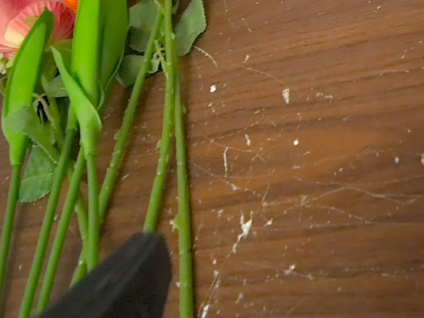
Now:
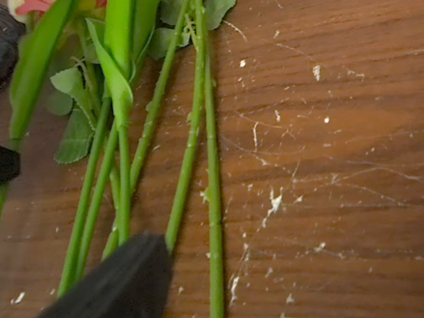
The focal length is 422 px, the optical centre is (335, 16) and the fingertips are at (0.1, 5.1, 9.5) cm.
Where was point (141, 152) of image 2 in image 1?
[109, 182]
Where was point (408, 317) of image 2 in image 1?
out of view
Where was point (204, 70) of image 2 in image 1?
[174, 96]
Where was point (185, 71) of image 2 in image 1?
[154, 98]
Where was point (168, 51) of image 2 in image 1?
[137, 78]
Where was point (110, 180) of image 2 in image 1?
[75, 212]
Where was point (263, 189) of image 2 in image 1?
[234, 214]
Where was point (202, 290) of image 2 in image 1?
out of view
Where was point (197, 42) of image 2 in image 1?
[167, 68]
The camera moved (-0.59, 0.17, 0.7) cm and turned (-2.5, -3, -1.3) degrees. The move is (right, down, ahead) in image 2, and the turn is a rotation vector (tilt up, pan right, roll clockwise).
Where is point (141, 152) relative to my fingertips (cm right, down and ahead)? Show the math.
Match in image 1: (109, 182)
Lens distortion: small
Without the rotation = (109, 182) rotated by (2.5, 3, 1.3) degrees = (137, 152)
Disparity in x = 137 - 141 = -4 px, too small to triangulate
Estimated depth: about 26.5 cm
Right of the camera: about -12.3 cm
Down from the camera: about 8.0 cm
From the fingertips = (right, down, depth) - fingertips = (-12.3, 8.0, 26.5) - (0.1, 5.1, 9.5) = (-12.4, 2.9, 17.0) cm
Would closing now pinch that exact spot? no
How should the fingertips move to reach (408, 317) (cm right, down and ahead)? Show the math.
Match in image 1: out of view, so can't triangulate
Estimated depth: about 16.0 cm
Right of the camera: about 2.7 cm
Down from the camera: about 10.7 cm
From the fingertips = (right, down, depth) - fingertips = (2.7, 10.7, 16.0) - (0.1, 5.1, 9.5) = (2.6, 5.6, 6.5) cm
Would closing now pinch that exact spot? no
